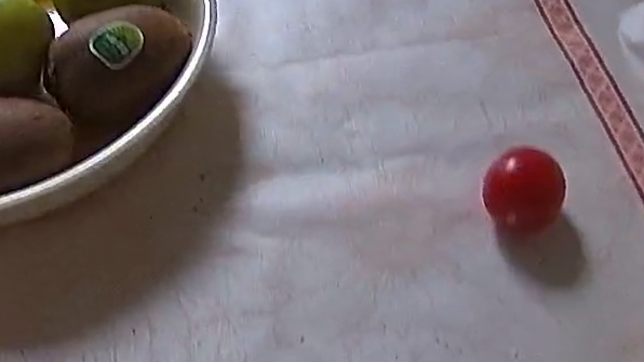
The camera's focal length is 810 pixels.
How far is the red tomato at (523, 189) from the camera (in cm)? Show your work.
Physical span ≈ 3.4 cm
Opposite edges: (507, 149), (542, 234)
Span in the image = √((542 - 507)² + (234 - 149)²) = 92 px
Distance = focal length · physical span / span in the image = 810 · 3.4 / 92 = 29.9 cm
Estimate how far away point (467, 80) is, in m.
0.35
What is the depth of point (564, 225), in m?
0.29
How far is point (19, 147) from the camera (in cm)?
29.7
